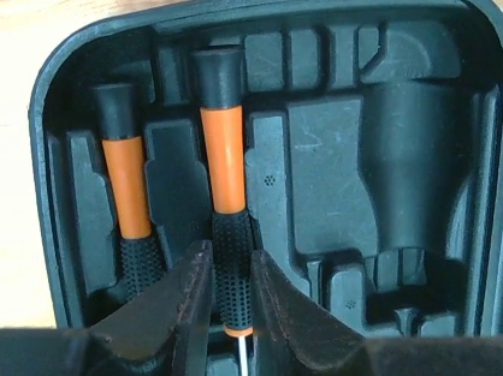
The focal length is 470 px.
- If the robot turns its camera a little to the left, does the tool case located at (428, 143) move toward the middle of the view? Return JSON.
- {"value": "no"}
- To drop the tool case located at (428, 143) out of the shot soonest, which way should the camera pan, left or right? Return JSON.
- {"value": "left"}
